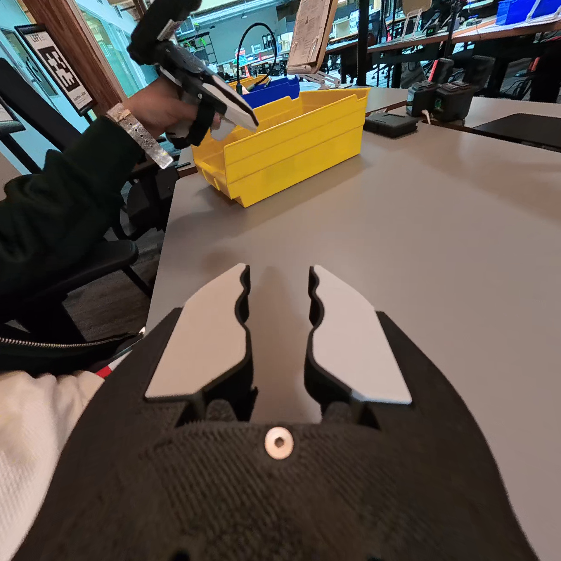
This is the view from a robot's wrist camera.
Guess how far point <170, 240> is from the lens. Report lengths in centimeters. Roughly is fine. About 39 cm from the camera.
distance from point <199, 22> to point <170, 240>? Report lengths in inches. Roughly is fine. 281 in
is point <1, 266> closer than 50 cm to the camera Yes
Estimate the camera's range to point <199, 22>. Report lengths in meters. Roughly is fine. Looks like 4.91 m.
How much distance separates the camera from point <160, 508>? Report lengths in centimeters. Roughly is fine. Roughly 4 cm.
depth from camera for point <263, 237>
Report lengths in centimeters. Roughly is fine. 34 cm.
